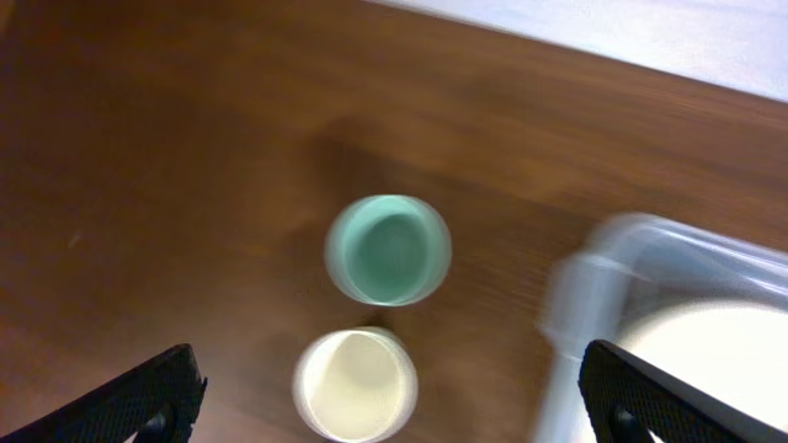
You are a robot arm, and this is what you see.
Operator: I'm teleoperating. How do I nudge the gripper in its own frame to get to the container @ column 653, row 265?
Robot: right 22.3 cm, down 11.2 cm and forward 22.2 cm
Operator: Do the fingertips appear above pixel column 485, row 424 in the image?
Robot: yes
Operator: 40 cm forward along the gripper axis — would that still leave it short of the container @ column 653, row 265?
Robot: no
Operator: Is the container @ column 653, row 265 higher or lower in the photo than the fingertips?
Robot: higher
